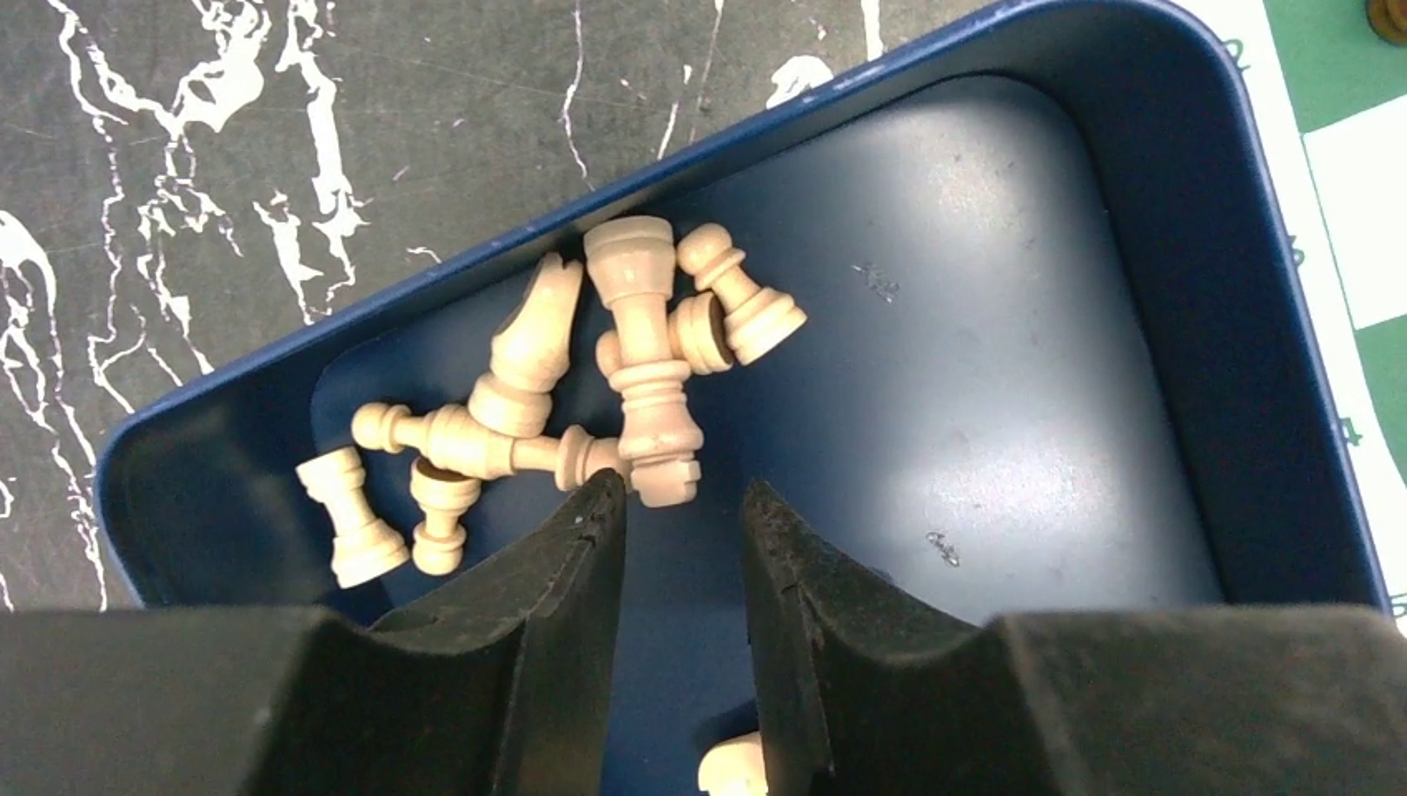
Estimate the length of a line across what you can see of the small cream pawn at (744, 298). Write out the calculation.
Real span ≈ 2.7 cm
Endpoints: (695, 229), (777, 344)
Span in pixels = √((777 − 695)² + (344 − 229)²) = 141 px
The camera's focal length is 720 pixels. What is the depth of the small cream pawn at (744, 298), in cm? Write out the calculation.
Distance from the camera = focal length × real span / span in pixels = 720 × 2.7 / 141 = 13.8 cm
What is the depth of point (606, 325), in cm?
15.6
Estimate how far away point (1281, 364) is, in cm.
9.0
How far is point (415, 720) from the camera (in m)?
0.044
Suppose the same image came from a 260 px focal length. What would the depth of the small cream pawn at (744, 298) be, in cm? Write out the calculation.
Distance from the camera = focal length × real span / span in pixels = 260 × 2.7 / 141 = 5.0 cm
